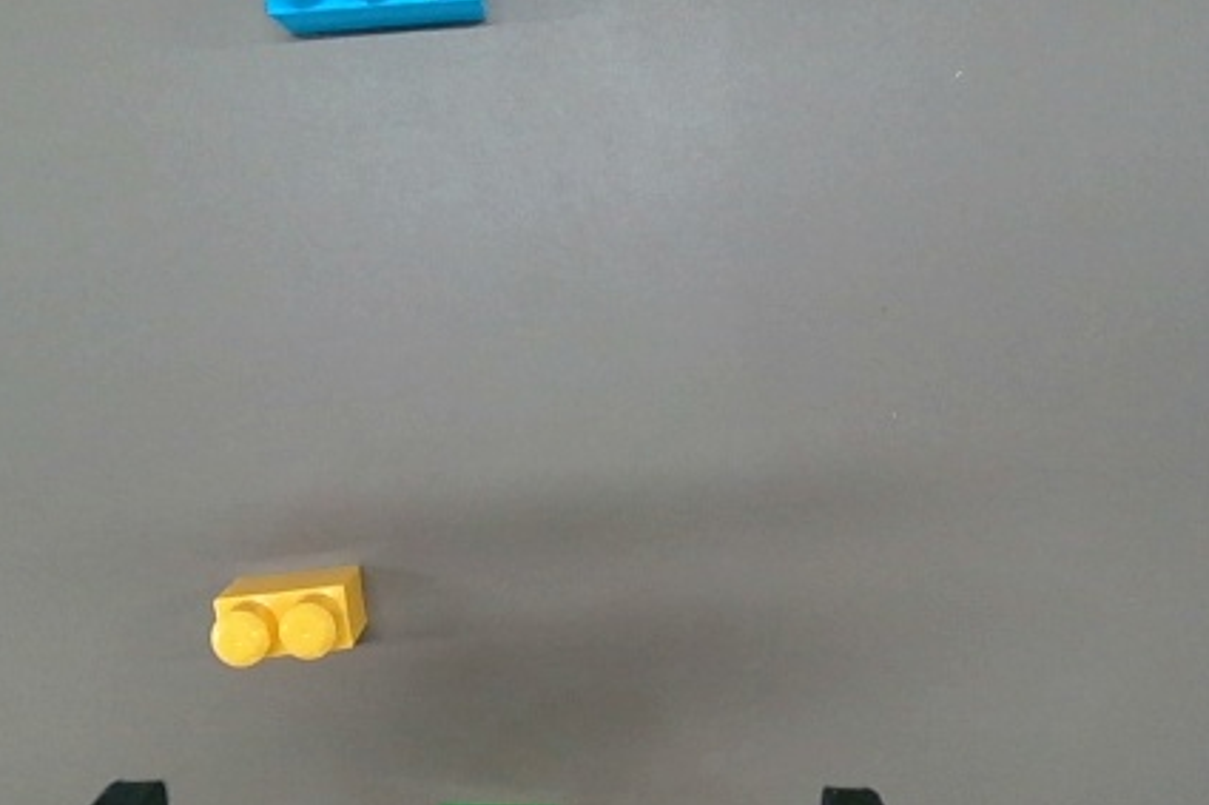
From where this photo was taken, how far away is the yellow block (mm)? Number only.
509
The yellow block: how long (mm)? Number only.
66
